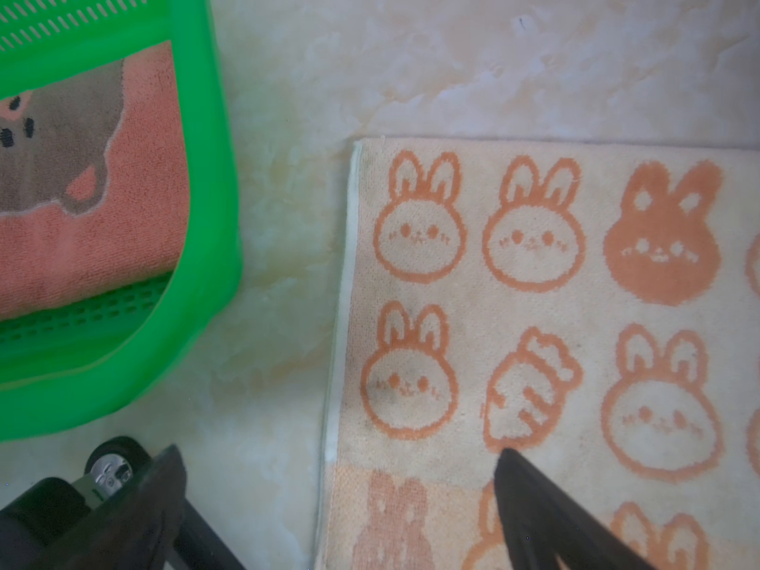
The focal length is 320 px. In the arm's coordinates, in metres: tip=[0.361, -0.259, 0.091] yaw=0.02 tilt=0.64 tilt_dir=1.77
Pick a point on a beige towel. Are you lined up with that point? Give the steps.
Beige towel: at (571, 305)
Where the gripper would land if it went straight down: (354, 410)
Offset right in the picture ≈ 0.115 m
Offset up in the picture ≈ 0.051 m
Picture right, in the arm's axes = (cos(yaw), sin(yaw)) = (cos(0.02), sin(0.02)) = (1.000, 0.020)
Picture up, in the arm's axes = (-sin(yaw), cos(yaw)) = (-0.020, 1.000)
Move = offset right × picture right + offset up × picture up = 0.115 × (1.000, 0.020) + 0.051 × (-0.020, 1.000) = (0.114, 0.053) m
New position = tip + move = (0.361, -0.259) + (0.114, 0.053) = (0.475, -0.206) m
Distance to move = √(0.114² + 0.053²) = 0.126 m
Lined up (within 0.02 m)? 0.126 ≥ 0.02, so no
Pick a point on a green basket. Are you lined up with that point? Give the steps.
Green basket: at (74, 373)
Where the gripper would land if it went straight down: (354, 410)
Offset right in the picture ≈ -0.079 m
Offset up in the picture ≈ 0.027 m
Picture right, in the arm's axes = (cos(yaw), sin(yaw)) = (cos(0.02), sin(0.02)) = (1.000, 0.020)
Picture up, in the arm's axes = (-sin(yaw), cos(yaw)) = (-0.020, 1.000)
Move = offset right × picture right + offset up × picture up = -0.079 × (1.000, 0.020) + 0.027 × (-0.020, 1.000) = (-0.080, 0.025) m
New position = tip + move = (0.361, -0.259) + (-0.080, 0.025) = (0.281, -0.234) m
Distance to move = √((-0.080)² + 0.025²) = 0.084 m
Lined up (within 0.02 m)? 0.084 ≥ 0.02, so no
